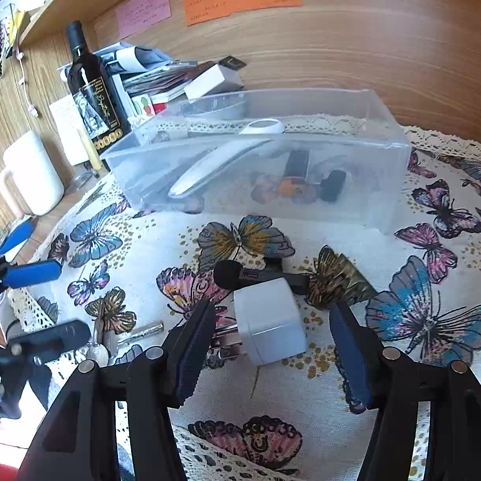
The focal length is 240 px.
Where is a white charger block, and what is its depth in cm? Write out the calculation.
Position in the image: (270, 321)
Edges: (238, 331), (300, 313)
Apparent size = √((300 − 238)² + (331 − 313)²) = 65 px
True size ≈ 2.8 cm
Distance from the camera = focal length × true size ÷ apparent size = 240 × 2.8 ÷ 65 = 10.3 cm
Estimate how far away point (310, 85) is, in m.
0.327
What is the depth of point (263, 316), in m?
0.105
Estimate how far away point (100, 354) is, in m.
0.125
